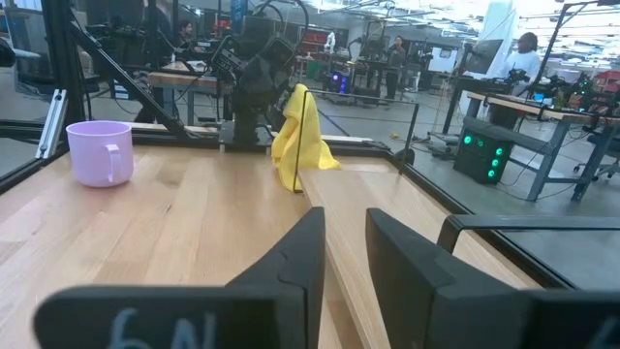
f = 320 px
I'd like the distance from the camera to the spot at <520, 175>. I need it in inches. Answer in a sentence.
Looking through the camera, the spot at <520, 175> is about 117.5 in away.
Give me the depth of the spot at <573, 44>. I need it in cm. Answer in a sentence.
The spot at <573, 44> has a depth from the camera of 307.9 cm.
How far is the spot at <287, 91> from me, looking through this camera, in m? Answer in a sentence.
The estimated depth of the spot at <287, 91> from the camera is 0.607 m.
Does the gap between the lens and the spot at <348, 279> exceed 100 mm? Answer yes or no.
yes
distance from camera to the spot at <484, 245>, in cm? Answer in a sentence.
The camera is separated from the spot at <484, 245> by 48.6 cm.
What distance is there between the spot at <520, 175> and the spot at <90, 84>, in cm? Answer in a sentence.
The segment joining the spot at <520, 175> and the spot at <90, 84> has a length of 340.8 cm.
